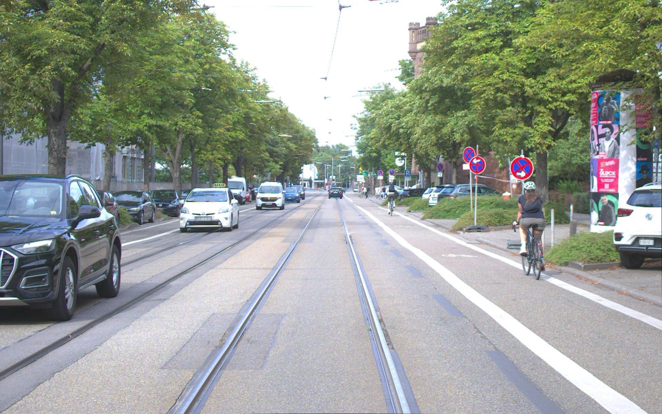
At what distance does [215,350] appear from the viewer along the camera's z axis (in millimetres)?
10984

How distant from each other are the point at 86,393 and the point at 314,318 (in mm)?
5216

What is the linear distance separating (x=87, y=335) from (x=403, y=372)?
412 cm

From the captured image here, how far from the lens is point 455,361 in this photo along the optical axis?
10364 mm

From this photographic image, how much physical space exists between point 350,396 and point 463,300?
25.5 feet

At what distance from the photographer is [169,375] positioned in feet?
30.9

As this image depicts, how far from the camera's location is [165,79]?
4786cm

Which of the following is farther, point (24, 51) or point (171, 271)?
point (24, 51)

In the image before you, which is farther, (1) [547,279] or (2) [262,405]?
(1) [547,279]

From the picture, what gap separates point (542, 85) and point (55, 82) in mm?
17503

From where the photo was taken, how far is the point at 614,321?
13.8 m

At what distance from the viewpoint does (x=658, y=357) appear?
35.8ft

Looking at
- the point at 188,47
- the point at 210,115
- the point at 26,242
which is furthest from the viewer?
the point at 210,115

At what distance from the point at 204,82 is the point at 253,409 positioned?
2032 inches

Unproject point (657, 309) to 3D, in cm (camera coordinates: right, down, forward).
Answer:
(435, 140, 1562)

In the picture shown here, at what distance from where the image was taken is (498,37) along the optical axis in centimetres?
4304

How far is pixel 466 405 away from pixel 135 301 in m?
8.11

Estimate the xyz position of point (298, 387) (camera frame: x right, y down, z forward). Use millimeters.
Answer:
(-226, 1381, 8913)

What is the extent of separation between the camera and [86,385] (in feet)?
29.2

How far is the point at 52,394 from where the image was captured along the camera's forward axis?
8462 millimetres

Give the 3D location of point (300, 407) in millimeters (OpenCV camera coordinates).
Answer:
(-192, 1392, 8083)

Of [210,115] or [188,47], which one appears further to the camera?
[210,115]

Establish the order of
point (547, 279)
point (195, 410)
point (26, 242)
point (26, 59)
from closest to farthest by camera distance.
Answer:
point (195, 410) < point (26, 242) < point (547, 279) < point (26, 59)
